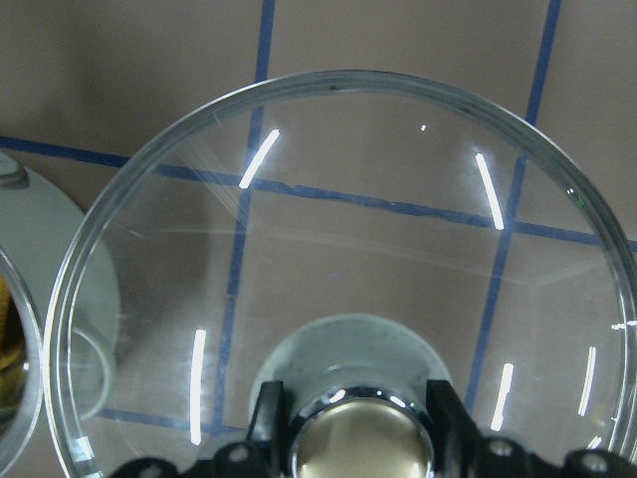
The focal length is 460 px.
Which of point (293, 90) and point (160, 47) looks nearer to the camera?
point (293, 90)

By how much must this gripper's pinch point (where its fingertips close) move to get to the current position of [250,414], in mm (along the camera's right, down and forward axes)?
(-42, 15, 33)

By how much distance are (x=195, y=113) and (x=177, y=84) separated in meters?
0.225

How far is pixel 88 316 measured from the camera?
0.625 ft

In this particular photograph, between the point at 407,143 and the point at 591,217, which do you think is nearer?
the point at 591,217

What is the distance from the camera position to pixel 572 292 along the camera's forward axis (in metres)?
0.391

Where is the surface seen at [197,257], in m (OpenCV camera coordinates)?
(-0.110, 0.019, 0.400)

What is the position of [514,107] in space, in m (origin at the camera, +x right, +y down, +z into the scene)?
(0.163, -0.111, 0.395)

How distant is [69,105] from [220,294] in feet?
0.677

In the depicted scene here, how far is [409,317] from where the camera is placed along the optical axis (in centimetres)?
43.2

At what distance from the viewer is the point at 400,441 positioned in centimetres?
12.8

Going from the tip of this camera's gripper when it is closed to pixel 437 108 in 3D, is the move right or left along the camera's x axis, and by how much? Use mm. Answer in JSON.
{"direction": "right", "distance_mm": 37}

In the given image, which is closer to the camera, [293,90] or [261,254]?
[293,90]

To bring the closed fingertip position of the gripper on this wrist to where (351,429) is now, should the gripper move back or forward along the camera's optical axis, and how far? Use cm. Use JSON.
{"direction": "back", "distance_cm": 3.1}

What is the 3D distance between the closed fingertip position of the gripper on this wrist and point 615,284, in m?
0.124

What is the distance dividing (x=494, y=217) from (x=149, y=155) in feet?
1.040

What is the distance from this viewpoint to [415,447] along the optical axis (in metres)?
0.128

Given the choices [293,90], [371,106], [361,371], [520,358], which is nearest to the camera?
[361,371]

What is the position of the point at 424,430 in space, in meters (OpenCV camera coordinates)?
(0.028, 0.055, 0.129)

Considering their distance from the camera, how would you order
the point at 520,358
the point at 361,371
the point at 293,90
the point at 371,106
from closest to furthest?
the point at 361,371
the point at 293,90
the point at 371,106
the point at 520,358

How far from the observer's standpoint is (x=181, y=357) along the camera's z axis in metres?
0.381

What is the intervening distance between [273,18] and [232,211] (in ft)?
0.542

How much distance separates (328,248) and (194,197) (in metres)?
0.129

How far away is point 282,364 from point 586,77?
14.94 inches

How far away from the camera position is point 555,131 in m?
0.399

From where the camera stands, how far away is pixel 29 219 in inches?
12.73

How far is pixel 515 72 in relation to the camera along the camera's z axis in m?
0.390
